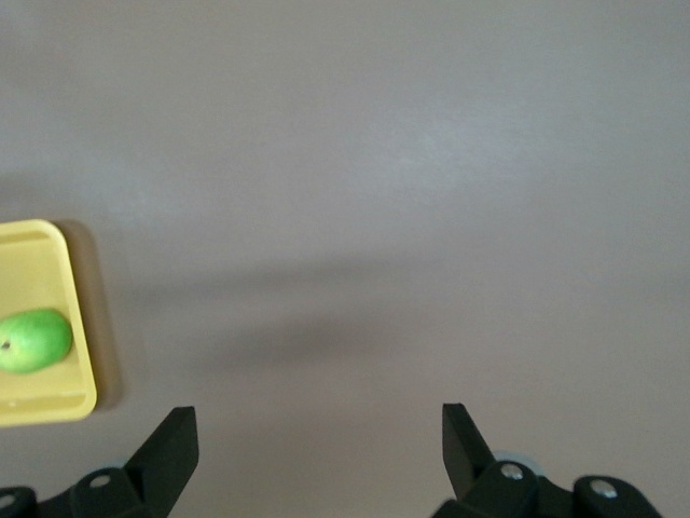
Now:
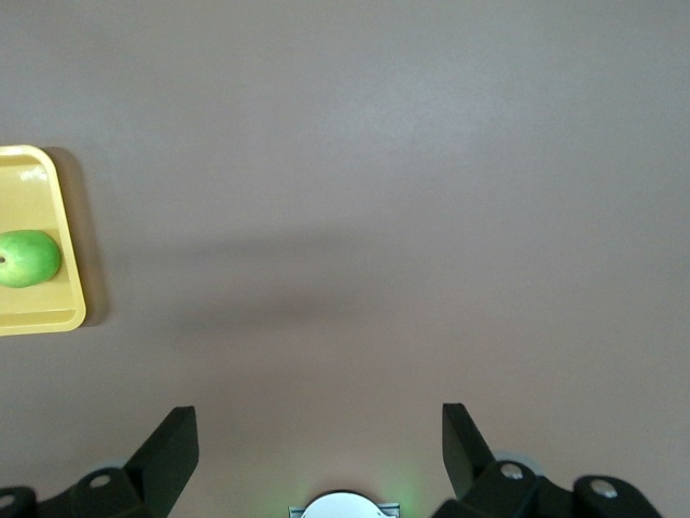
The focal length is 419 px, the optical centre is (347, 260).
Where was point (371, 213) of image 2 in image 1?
[410, 274]
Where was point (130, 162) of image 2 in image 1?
[144, 231]
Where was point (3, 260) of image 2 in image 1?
[8, 345]
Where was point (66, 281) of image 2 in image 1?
[75, 362]
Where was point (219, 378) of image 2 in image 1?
[244, 466]
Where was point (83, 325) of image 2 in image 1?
[95, 410]
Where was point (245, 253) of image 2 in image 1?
[269, 324]
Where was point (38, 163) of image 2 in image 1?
[47, 237]
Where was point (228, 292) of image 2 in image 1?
[251, 370]
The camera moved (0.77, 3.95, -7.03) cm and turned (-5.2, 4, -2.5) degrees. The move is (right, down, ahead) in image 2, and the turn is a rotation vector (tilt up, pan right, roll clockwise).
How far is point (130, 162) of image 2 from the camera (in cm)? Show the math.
In image 1: (144, 231)
Lens distortion: small
Corrected for the turn = (144, 231) rotated by (5.2, -4, 2.5) degrees = (106, 181)
Parallax in x = 106 - 130 = -24 px
Pixels from centre = 106 - 347 = -241 px
Depth = (focal length * move right - pixels from centre * move ahead) / parallax = (419 * 0.77 - (-241) * (-7.03)) / (-24) = (322.63 - 1694.23) / (-24) = -1371.6 / (-24) = 57.1 cm
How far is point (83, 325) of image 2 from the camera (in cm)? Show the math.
In image 1: (95, 410)
Lens distortion: small
Corrected for the turn = (95, 410) rotated by (5.2, -4, 2.5) degrees = (55, 362)
Parallax in y = 362 - 325 = 37 px
Pixels from centre = 362 - 260 = 102 px
Depth = (focal length * move down - pixels from centre * move ahead) / parallax = (419 * 3.95 - 102 * (-7.03)) / 37 = (1655.05 - (-717.06)) / 37 = 2372.11 / 37 = 64.1 cm
